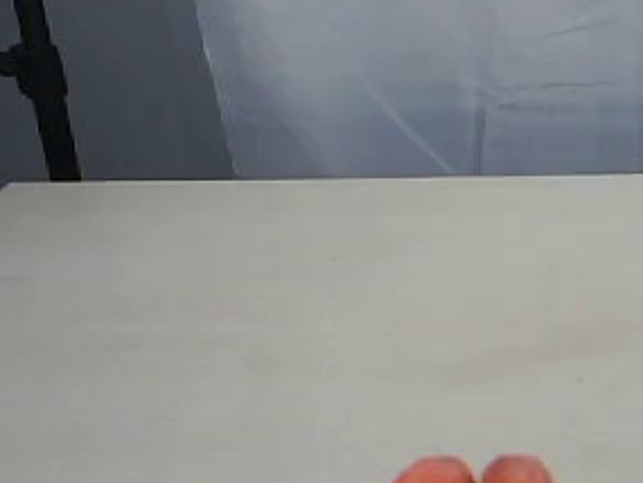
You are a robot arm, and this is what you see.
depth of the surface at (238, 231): 0.680 m.
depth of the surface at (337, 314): 0.570 m.
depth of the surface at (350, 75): 0.778 m.
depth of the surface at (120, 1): 0.794 m.
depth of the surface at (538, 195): 0.674 m.
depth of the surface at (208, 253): 0.656 m.
